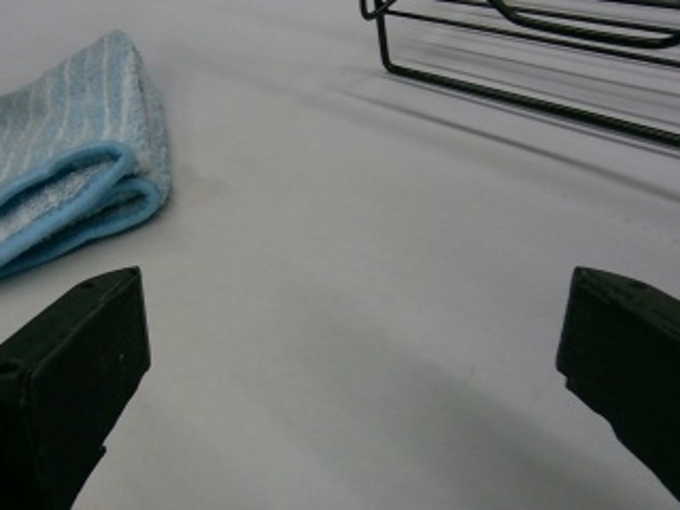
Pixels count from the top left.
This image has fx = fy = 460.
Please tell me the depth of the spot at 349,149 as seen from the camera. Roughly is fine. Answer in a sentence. The camera sees the spot at 349,149 at a depth of 22 cm.
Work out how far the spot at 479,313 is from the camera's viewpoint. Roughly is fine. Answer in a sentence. The camera is separated from the spot at 479,313 by 16 cm.
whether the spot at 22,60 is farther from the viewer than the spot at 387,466 Yes.
